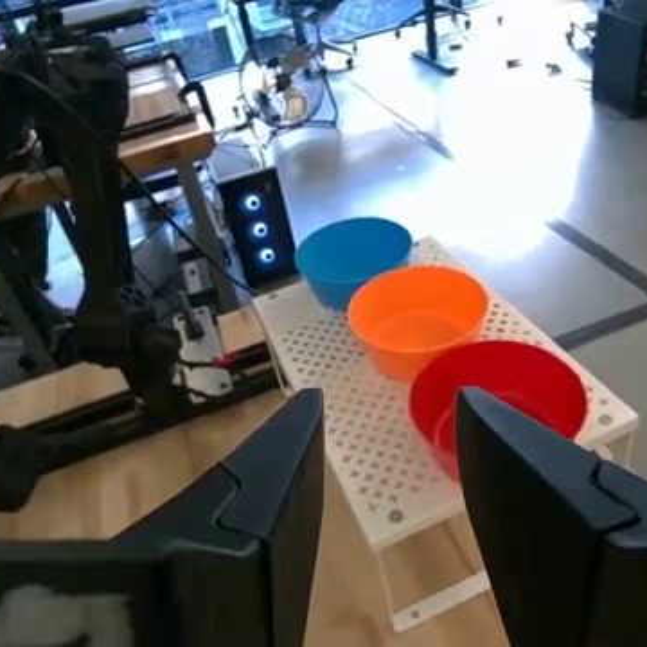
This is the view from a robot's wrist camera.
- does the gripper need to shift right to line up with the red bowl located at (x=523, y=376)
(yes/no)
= yes
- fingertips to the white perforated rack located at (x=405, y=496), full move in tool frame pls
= right 2.9 cm, then down 20.1 cm, then forward 23.8 cm
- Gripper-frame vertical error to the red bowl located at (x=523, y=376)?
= down 13.9 cm
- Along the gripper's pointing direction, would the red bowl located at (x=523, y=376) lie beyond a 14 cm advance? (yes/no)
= yes
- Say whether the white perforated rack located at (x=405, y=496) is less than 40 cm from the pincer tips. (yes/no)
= yes
